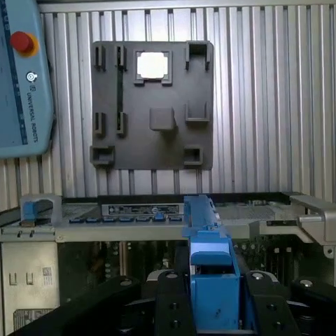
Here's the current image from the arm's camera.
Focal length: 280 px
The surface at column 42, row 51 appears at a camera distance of 45 cm.
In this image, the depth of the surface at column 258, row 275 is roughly 11 cm.
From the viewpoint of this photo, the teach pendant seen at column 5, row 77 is 46 cm away.
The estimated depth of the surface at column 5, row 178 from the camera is 50 cm.
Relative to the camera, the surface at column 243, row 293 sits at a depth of 11 cm.
